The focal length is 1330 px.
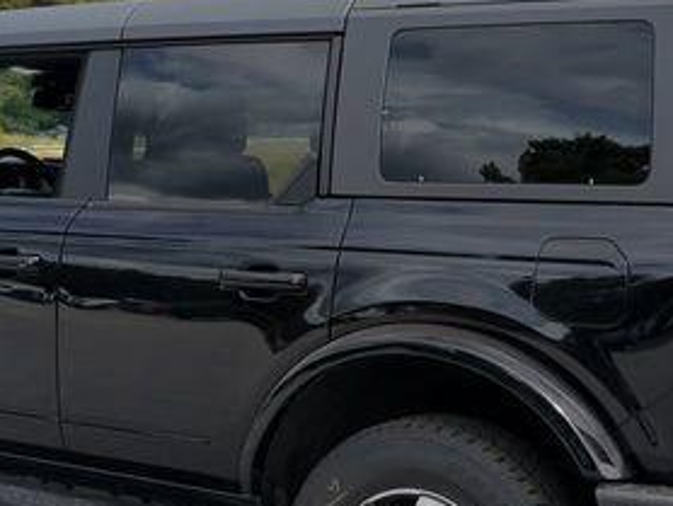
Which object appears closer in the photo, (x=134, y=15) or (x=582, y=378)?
(x=582, y=378)

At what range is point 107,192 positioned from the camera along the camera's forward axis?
398cm

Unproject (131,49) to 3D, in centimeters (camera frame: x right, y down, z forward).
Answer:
(-62, -61, 403)

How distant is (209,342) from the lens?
363cm

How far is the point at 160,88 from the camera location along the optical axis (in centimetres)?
396

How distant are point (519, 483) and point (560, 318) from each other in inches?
16.1

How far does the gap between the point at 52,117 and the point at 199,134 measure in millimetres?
665

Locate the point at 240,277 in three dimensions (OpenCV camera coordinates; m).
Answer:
(-0.26, 0.07, 3.56)

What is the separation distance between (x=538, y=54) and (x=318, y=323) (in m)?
0.87

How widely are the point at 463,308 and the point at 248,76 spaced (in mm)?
1031

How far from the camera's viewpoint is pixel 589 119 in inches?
127

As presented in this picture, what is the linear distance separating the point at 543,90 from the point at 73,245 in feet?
4.85

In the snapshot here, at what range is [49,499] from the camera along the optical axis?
12.9 ft

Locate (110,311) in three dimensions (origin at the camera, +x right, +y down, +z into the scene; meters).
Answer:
(-0.65, 0.17, 3.82)

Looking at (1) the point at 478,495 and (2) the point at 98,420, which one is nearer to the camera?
(1) the point at 478,495

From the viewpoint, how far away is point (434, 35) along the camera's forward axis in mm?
3482

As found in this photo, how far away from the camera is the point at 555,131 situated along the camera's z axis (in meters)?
3.28

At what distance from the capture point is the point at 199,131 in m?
3.86

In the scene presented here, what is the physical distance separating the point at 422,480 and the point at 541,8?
1202mm

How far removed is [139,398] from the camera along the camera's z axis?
378cm

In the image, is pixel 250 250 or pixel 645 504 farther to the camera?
pixel 250 250
